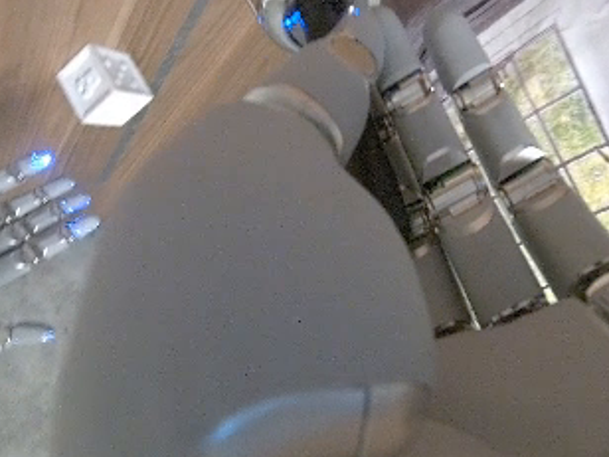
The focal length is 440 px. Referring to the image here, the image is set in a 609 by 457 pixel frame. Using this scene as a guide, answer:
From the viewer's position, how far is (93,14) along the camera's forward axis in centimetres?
45.7

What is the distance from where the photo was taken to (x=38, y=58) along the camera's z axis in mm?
478

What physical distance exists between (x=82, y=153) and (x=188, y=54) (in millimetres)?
217

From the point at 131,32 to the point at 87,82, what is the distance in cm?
6.5

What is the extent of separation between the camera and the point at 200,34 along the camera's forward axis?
56.4cm

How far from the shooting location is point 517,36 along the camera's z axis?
1.558ft

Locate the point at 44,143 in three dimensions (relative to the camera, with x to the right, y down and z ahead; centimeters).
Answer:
(-31.5, -9.7, 62.1)

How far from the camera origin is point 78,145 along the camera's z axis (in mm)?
667

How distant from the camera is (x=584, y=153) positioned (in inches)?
18.25

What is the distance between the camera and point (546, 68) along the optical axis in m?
0.459

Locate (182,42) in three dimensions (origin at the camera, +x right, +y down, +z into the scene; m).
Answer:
(-0.138, -0.203, 0.561)

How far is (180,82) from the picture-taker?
2.110ft

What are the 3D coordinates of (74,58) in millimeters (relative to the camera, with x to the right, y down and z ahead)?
(-226, -158, 500)

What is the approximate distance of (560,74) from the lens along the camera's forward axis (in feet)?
1.482
